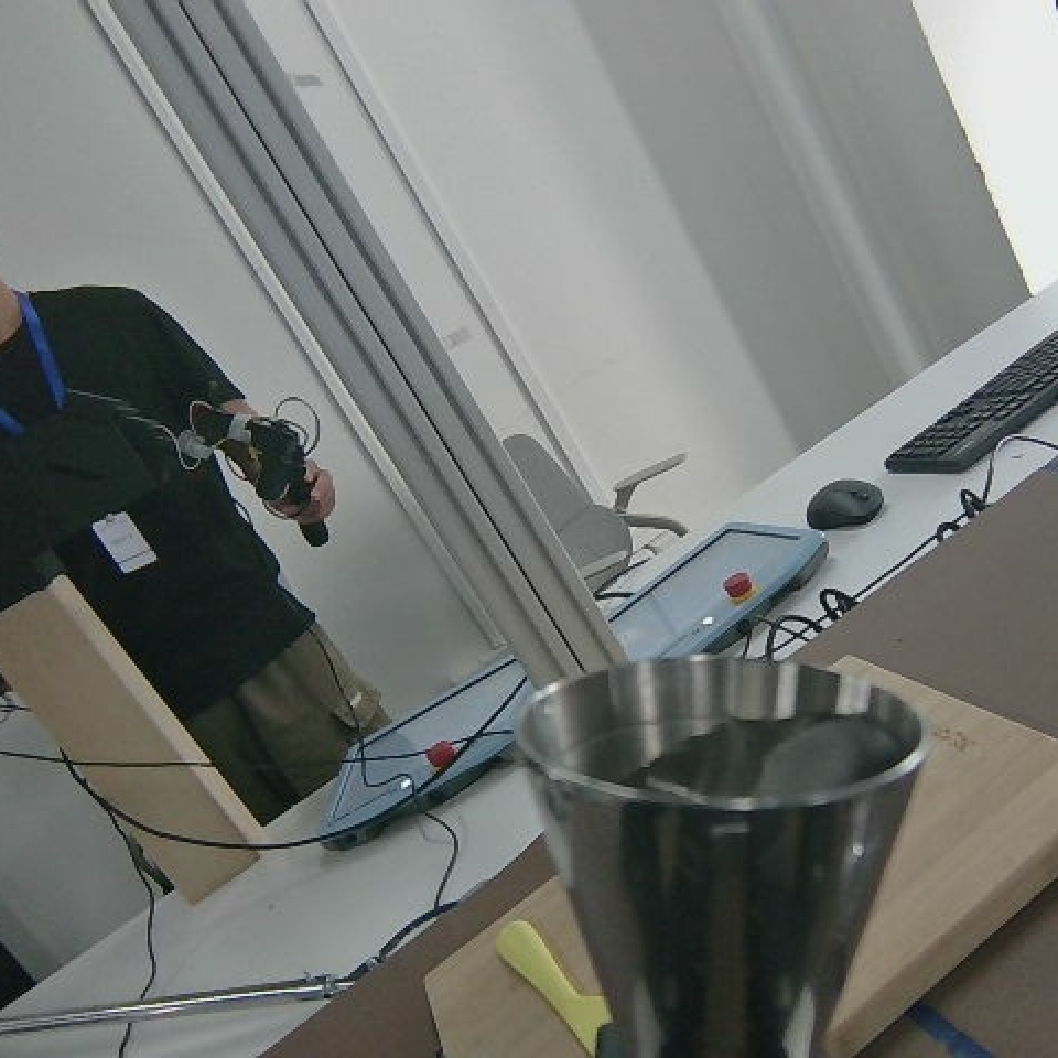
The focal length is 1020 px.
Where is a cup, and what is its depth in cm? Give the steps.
Pixel: (772, 843)
Opposite edges: (554, 857), (887, 857)
Size in pixels = 887 − 554 = 333 px
Real size ≈ 6.0 cm
Distance from the camera = focal length × real size ÷ size in pixels = 1020 × 6.0 ÷ 333 = 18.4 cm
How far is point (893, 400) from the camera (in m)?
1.51
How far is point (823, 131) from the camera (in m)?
2.48
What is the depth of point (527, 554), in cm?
64.0
